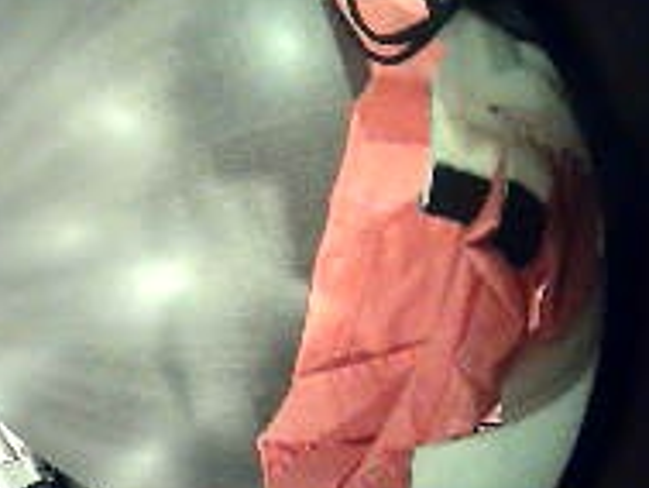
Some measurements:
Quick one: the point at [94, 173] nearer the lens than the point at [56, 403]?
Yes.

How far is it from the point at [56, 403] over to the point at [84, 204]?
Approx. 11.5 inches.

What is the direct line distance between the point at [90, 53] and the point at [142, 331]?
Approx. 9.7 inches.

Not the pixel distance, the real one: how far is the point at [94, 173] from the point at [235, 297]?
Approx. 5.8 inches.

